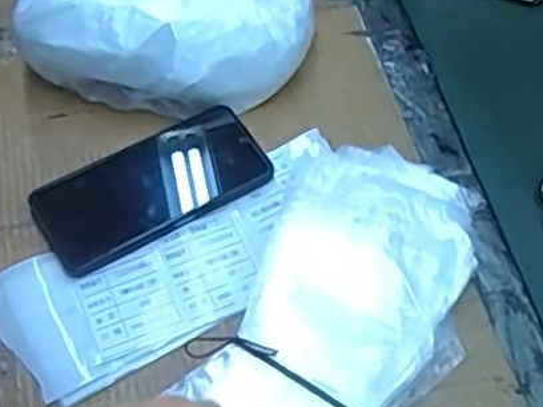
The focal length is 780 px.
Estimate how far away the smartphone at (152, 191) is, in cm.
56.8
